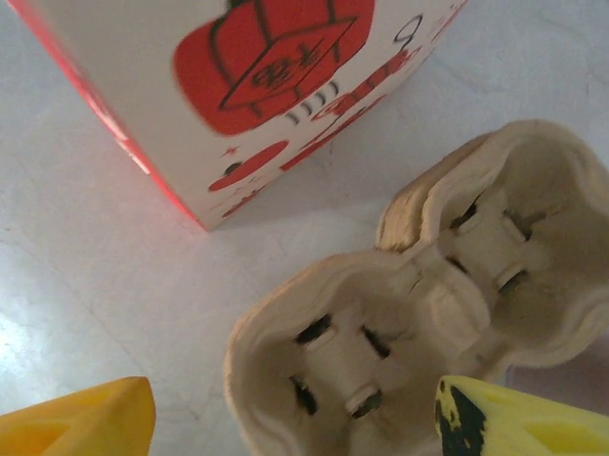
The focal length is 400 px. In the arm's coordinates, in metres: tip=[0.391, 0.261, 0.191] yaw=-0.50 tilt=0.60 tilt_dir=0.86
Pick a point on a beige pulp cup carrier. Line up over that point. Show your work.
Beige pulp cup carrier: pixel (375, 349)
Where the gripper would land: (267, 351)
Error right in the image ≈ 0.058 m
Error up in the image ≈ -0.005 m
Image right, in the arm's axes = (cos(yaw), sin(yaw)) = (cos(-0.50), sin(-0.50)) = (0.878, -0.479)
Image up, in the arm's axes = (-sin(yaw), cos(yaw)) = (0.479, 0.878)
Move = error right * image right + error up * image up = 0.058 * (0.878, -0.479) + (-0.005) * (0.479, 0.878) = (0.049, -0.032) m
New position = tip + move = (0.391, 0.261) + (0.049, -0.032) = (0.440, 0.229) m
Length of the move = sqrt(0.049^2 + (-0.032)^2) = 0.059 m
Lined up before moving (within 0.02 m)? 0.059 >= 0.02, so no
